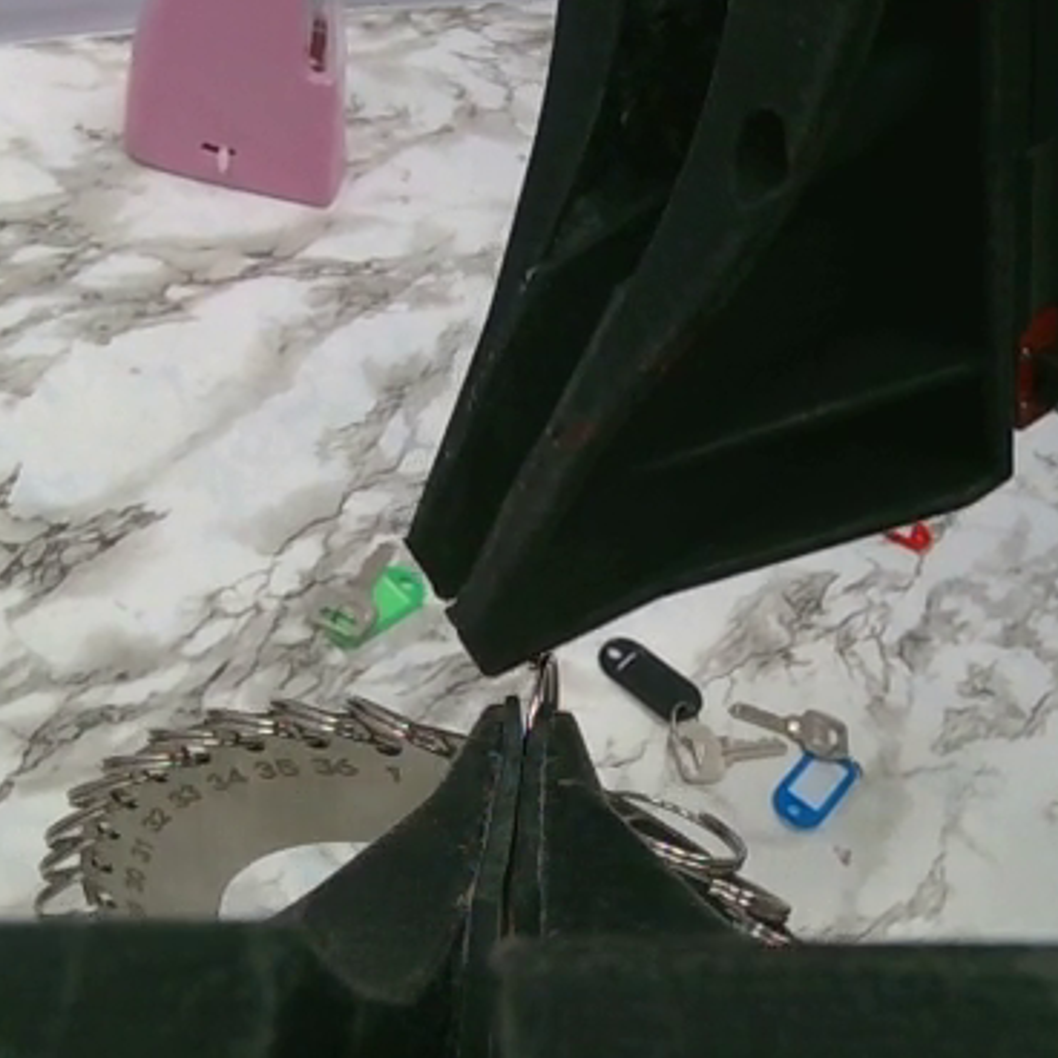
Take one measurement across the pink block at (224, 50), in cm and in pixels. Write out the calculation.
Real size ≈ 10.0 cm
Edges: (133, 50), (343, 50)
Size in the image = 343 − 133 = 210 px
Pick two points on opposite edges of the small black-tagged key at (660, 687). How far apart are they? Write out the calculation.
Real size ≈ 4.9 cm
Edges: (604, 642), (696, 716)
Size in the image = √((696 − 604)² + (716 − 642)²) = 118 px
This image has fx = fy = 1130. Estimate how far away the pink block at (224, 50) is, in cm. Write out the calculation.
Distance from the camera = focal length × real size ÷ size in the image = 1130 × 10.0 ÷ 210 = 53.8 cm
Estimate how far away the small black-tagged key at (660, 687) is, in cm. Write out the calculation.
Distance from the camera = focal length × real size ÷ size in the image = 1130 × 4.9 ÷ 118 = 46.9 cm
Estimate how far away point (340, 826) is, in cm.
16.1
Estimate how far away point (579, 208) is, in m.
0.148
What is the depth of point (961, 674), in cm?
53.4
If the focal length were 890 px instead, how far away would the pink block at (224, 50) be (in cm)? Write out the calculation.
Distance from the camera = focal length × real size ÷ size in the image = 890 × 10.0 ÷ 210 = 42.4 cm
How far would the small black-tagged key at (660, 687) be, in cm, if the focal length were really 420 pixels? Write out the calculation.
Distance from the camera = focal length × real size ÷ size in the image = 420 × 4.9 ÷ 118 = 17.4 cm
